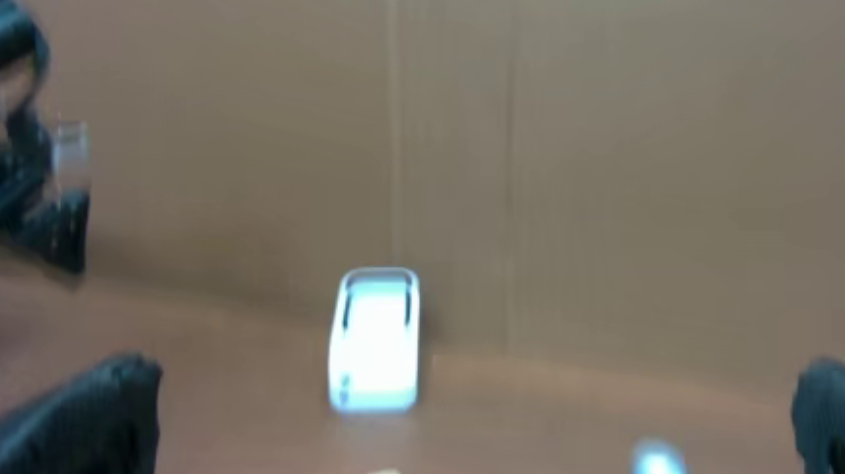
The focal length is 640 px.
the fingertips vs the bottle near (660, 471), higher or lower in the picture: higher
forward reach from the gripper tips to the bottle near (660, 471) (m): 0.167
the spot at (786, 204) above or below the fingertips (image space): above
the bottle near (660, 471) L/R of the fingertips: right
